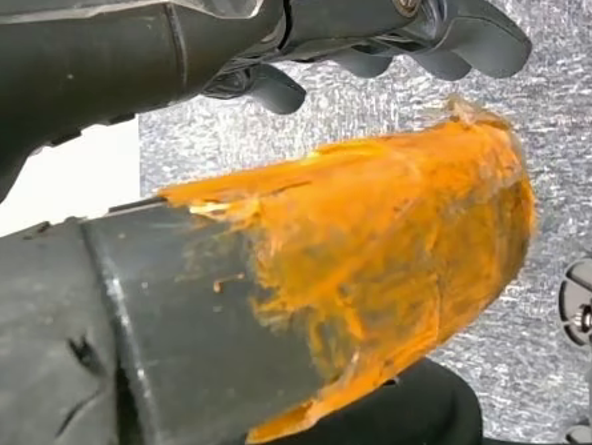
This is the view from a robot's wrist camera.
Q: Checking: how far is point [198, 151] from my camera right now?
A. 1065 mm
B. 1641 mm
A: A.
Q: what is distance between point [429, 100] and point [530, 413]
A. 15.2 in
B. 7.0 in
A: A.
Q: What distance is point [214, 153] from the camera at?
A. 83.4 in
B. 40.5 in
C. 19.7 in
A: B.
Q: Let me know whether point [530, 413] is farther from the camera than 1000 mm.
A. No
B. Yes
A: A.
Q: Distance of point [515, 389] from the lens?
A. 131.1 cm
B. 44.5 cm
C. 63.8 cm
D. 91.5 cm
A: C.
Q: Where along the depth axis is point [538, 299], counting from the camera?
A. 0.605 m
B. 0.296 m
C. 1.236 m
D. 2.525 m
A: A.
